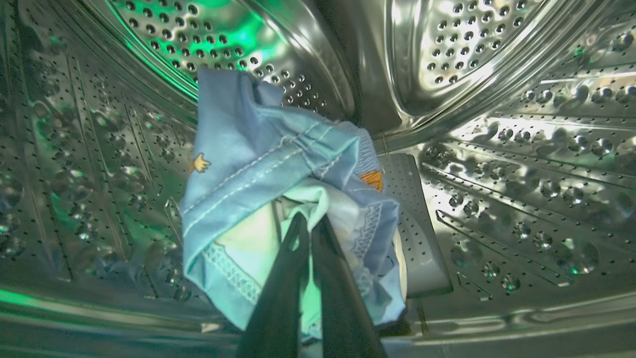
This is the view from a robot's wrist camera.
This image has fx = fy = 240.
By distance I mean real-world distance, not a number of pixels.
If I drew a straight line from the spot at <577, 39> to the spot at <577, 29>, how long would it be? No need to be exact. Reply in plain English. My estimate is 9 mm.
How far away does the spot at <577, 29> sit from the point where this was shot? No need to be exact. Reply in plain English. Estimated at 191 mm.
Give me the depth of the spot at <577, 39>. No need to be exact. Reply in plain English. Close to 192 mm.
